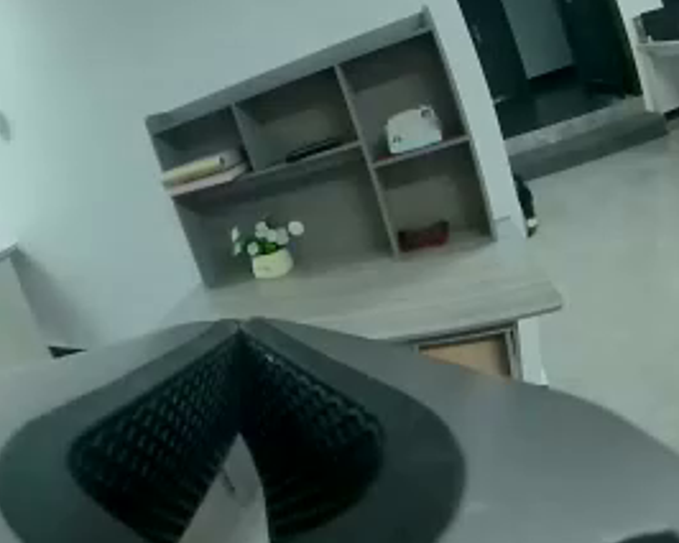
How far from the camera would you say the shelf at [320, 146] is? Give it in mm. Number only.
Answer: 939
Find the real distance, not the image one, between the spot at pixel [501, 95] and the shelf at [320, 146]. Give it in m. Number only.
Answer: 3.096
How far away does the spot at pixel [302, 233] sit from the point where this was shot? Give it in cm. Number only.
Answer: 117.0
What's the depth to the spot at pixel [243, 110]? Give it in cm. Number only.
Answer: 94.6
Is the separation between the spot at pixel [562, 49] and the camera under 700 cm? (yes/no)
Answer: yes
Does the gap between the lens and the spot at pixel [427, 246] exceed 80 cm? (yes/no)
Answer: yes
